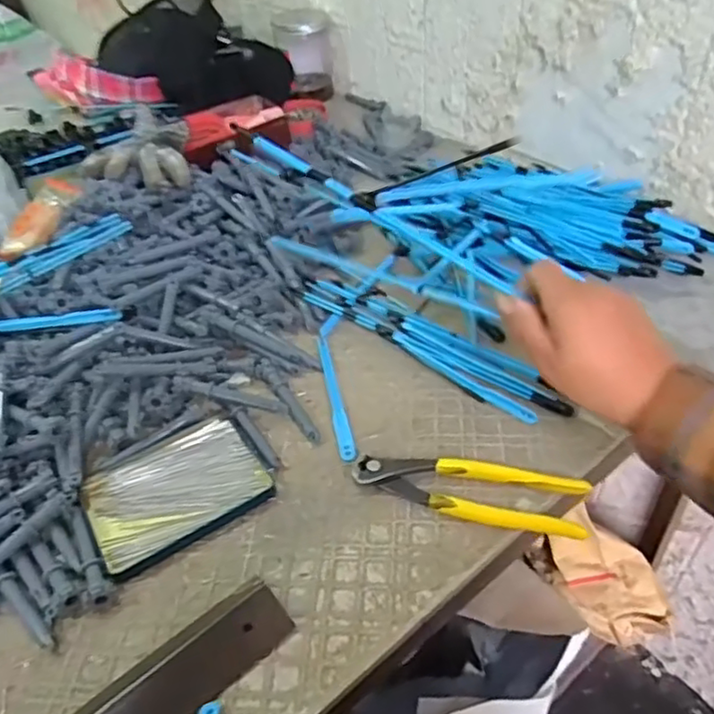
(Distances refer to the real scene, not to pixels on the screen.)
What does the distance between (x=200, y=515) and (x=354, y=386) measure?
0.555 ft

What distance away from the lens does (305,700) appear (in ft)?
1.24

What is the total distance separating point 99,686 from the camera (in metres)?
0.39

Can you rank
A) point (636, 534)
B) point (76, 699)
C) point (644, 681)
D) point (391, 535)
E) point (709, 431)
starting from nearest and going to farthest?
point (709, 431) < point (76, 699) < point (391, 535) < point (636, 534) < point (644, 681)

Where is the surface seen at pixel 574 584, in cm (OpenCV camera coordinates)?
(30.8, 32.2, 91.2)

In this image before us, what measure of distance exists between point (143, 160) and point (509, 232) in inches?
15.62

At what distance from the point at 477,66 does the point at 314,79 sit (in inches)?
12.49

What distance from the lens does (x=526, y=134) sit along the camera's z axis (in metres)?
0.79

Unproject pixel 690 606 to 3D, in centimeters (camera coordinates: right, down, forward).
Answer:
(49.7, 37.3, 96.2)

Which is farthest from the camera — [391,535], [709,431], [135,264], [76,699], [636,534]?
[636,534]

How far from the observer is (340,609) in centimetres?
41.4

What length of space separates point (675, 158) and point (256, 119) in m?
0.49

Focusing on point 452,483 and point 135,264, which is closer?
point 452,483

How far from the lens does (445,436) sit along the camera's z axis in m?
0.51

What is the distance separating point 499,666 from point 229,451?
2.021ft

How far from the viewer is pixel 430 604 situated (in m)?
0.41

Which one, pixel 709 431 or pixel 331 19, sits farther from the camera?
pixel 331 19

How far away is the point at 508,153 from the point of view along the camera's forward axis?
2.730 feet

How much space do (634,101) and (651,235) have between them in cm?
15.0

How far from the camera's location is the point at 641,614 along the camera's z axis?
2.920ft

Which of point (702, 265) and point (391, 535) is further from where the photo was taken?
point (702, 265)

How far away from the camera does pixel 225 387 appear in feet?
1.79

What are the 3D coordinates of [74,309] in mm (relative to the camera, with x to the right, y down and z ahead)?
(-257, -44, 588)
